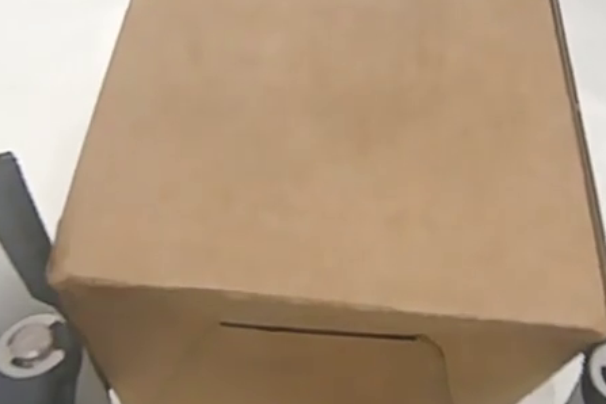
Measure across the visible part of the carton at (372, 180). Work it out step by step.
Real size ≈ 8.3 cm
Endpoints: (69, 192), (592, 173)
Apparent size = sqrt((592 - 69)^2 + (192 - 173)^2) = 523 px
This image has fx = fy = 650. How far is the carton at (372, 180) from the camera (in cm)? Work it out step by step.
Distance from the camera = focal length * real size / apparent size = 650 * 8.3 / 523 = 10.3 cm
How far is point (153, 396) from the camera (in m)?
0.133
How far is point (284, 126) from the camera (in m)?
0.106
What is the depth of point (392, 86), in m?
0.113
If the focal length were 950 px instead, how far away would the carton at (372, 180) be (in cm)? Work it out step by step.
Distance from the camera = focal length * real size / apparent size = 950 * 8.3 / 523 = 15.1 cm
